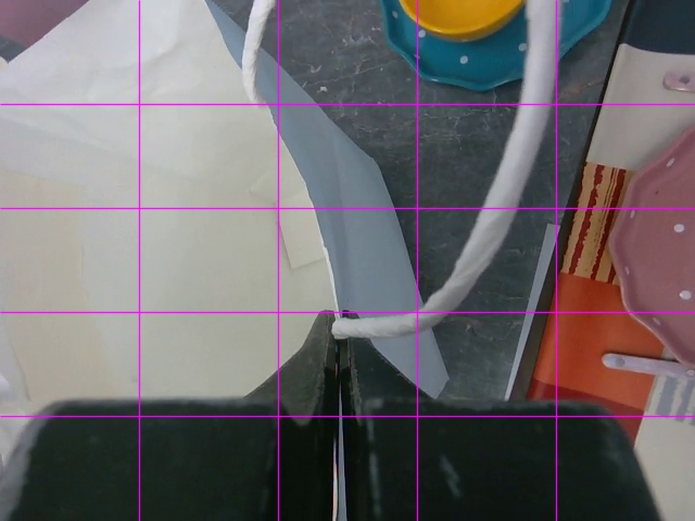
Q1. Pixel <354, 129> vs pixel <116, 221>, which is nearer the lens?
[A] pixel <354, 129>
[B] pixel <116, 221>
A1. B

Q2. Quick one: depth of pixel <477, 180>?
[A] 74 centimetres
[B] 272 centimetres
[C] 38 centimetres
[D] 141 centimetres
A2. C

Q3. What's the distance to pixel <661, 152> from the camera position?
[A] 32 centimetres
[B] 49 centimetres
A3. A

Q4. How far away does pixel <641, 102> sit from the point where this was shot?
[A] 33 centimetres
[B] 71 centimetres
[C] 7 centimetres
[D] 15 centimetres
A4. A

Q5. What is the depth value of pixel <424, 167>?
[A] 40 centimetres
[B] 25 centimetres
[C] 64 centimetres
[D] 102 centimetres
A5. A

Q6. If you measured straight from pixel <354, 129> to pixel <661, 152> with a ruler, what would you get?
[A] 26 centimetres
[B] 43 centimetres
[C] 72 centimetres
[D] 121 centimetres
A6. A

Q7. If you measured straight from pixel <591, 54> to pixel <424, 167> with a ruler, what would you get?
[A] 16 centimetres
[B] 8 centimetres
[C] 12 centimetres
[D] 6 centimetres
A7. A

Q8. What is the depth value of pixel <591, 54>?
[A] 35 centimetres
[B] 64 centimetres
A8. A

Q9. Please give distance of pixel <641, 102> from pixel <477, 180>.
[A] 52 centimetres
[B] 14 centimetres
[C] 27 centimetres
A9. B

